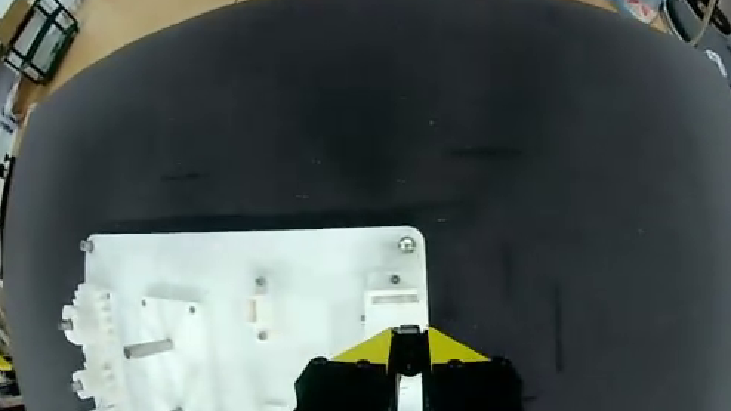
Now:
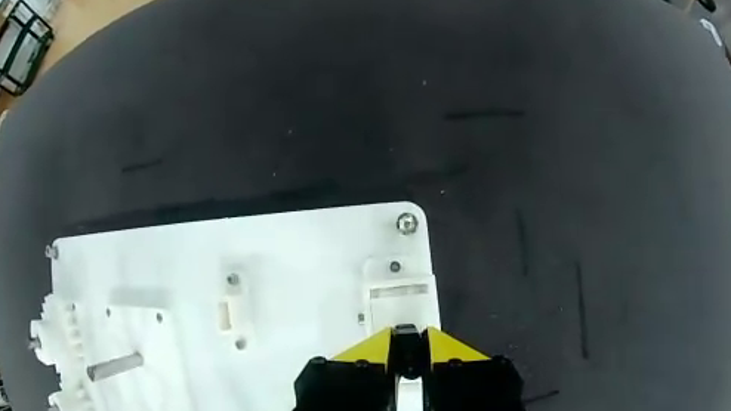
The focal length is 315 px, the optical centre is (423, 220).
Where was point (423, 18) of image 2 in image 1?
[435, 59]
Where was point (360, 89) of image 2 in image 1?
[375, 125]
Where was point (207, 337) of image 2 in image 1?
[234, 328]
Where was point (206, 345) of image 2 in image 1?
[231, 335]
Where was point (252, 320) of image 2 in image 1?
[274, 316]
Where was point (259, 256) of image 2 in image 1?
[284, 264]
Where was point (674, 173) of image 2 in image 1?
[663, 206]
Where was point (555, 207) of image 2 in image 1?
[540, 236]
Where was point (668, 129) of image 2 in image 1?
[661, 163]
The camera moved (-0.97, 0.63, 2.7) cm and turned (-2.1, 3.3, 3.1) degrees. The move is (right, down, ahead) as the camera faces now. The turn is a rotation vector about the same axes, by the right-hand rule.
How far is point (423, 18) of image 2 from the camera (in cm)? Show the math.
Match in image 1: (435, 59)
Lens distortion: too large to triangulate
Depth: about 16.3 cm
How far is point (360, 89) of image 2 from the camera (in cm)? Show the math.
Match in image 1: (375, 125)
Lens distortion: too large to triangulate
Depth: about 15.1 cm
